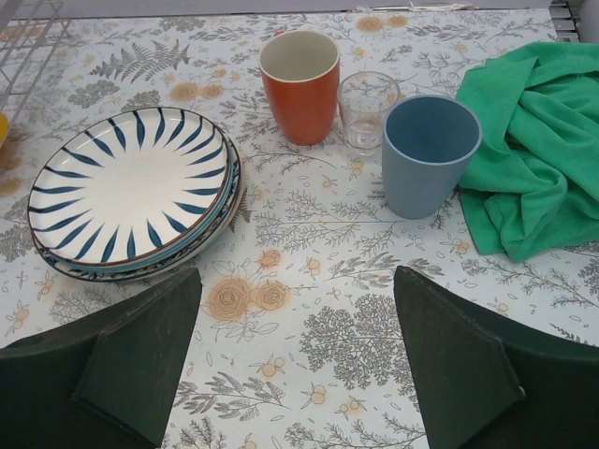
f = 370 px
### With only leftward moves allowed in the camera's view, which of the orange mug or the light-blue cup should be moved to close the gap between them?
the light-blue cup

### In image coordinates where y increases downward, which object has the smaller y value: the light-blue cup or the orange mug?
the orange mug

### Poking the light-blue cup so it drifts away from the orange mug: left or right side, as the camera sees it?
left

